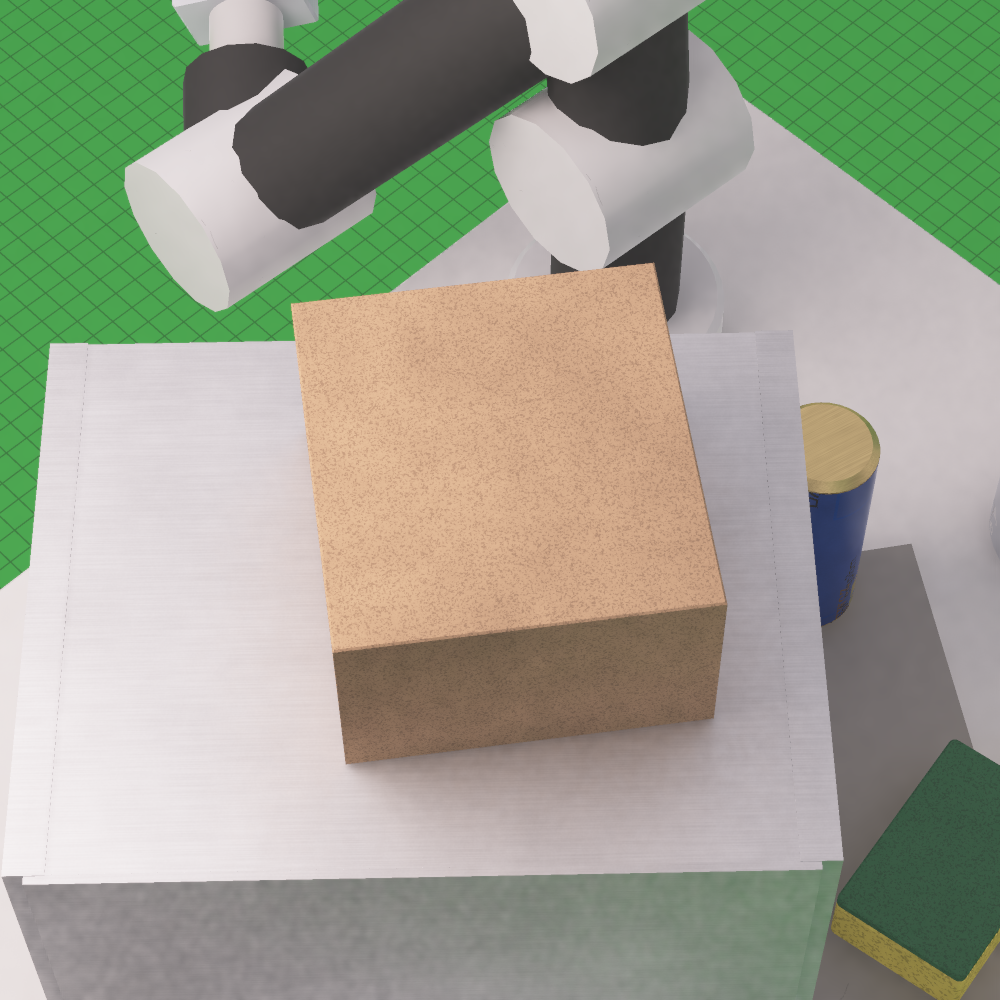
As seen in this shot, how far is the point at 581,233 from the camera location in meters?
1.353

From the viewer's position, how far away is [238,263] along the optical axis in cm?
140.4

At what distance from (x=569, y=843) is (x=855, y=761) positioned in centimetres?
33.5

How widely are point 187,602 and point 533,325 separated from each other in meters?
0.184

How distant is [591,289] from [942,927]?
0.373 metres

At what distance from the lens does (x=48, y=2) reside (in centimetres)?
279.4

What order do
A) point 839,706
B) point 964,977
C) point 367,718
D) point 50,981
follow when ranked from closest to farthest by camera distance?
point 367,718 < point 50,981 < point 964,977 < point 839,706

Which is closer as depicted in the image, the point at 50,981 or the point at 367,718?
the point at 367,718

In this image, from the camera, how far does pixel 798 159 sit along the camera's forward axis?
157.3 centimetres

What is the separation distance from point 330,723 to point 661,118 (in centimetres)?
39.1

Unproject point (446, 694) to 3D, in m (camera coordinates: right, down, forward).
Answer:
(-0.020, 0.074, 1.038)

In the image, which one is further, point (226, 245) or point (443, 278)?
point (443, 278)

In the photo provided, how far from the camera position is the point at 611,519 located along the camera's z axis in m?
1.031

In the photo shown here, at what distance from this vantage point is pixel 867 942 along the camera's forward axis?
1.285 metres

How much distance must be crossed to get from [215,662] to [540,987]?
7.69 inches

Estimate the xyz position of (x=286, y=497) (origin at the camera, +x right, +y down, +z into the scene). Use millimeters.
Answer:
(-90, -1, 1145)

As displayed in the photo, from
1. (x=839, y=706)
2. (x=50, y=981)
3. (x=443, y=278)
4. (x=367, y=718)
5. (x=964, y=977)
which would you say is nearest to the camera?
(x=367, y=718)

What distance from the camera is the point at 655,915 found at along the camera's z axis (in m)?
1.081

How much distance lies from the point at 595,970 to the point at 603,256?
387 millimetres

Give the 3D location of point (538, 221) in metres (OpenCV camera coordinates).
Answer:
(0.020, -0.142, 1.384)

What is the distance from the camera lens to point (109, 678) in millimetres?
1097

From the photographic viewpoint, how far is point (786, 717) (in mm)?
1085

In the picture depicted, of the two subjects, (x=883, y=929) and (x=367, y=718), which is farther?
(x=883, y=929)
